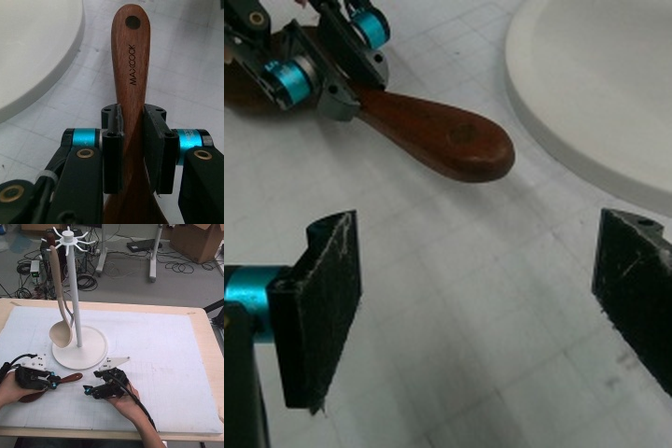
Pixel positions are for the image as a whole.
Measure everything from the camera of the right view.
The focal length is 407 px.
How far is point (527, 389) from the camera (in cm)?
12.0
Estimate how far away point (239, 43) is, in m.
0.154
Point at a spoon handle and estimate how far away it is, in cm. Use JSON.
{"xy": [443, 137], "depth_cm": 12.8}
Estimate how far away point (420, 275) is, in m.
0.149
